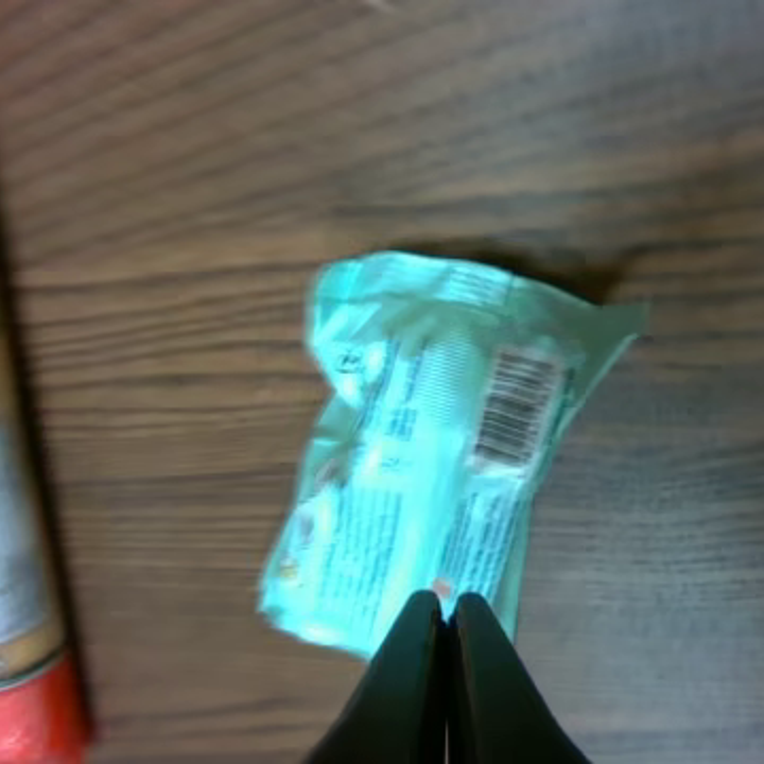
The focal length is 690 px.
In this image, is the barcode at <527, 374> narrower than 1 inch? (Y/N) Y
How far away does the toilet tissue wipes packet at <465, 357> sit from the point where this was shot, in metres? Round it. 0.14 metres
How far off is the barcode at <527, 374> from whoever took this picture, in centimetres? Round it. 14 centimetres
